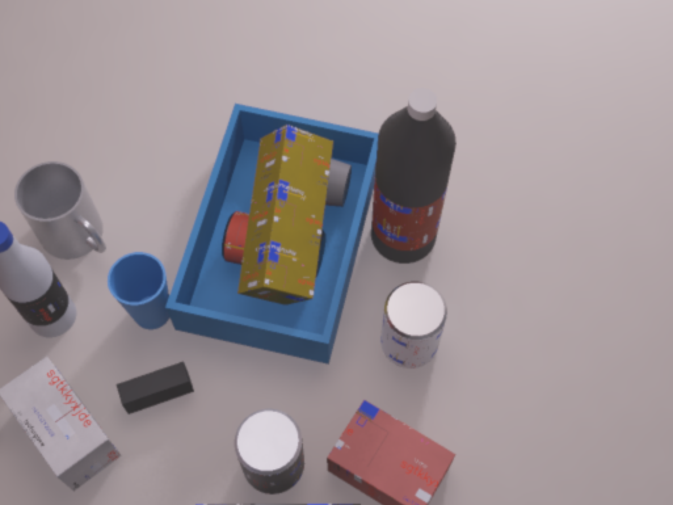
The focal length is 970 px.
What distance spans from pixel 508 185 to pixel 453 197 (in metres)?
0.079

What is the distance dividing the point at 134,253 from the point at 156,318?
89 millimetres

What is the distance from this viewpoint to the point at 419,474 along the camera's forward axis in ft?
3.551

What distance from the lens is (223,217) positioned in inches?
50.99

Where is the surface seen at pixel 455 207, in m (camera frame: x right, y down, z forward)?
(0.162, -0.060, 1.305)

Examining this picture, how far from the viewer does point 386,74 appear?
4.592 feet

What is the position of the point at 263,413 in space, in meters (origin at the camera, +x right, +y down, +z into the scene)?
(-0.081, 0.178, 1.069)

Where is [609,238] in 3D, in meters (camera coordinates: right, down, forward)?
(0.367, -0.020, 1.286)

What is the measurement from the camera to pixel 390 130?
105.6 cm

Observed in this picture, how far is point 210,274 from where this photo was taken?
125.9 centimetres

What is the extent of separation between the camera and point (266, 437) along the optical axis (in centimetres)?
105.7

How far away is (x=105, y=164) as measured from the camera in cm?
133.3

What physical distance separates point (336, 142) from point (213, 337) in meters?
0.307

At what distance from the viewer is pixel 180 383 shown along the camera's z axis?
1156 mm

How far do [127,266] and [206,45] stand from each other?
0.409m

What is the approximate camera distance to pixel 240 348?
3.997ft
